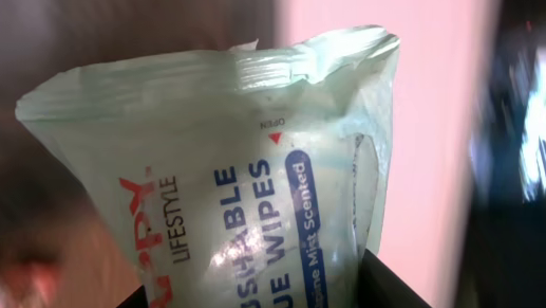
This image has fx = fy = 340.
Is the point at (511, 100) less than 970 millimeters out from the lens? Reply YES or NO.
YES.
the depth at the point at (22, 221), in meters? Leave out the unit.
0.364
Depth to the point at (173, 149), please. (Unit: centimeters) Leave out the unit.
6.8
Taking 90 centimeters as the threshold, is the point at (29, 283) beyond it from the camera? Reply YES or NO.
NO.
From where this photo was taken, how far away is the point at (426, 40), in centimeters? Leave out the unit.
51.7
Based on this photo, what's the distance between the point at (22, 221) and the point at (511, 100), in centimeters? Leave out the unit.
64.9
